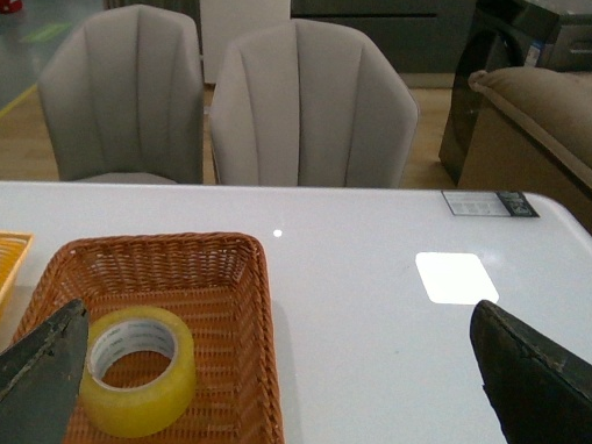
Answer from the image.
For the next grasp on the tape near (122, 412), shift left or shift right? Reply in plain English.
=> For the tape near (122, 412), it's left.
What advance is still needed to bring the fingertips level with the tape near (122, 412)? Round it. Reply in plain English.
=> The tape near (122, 412): 0.17 m.
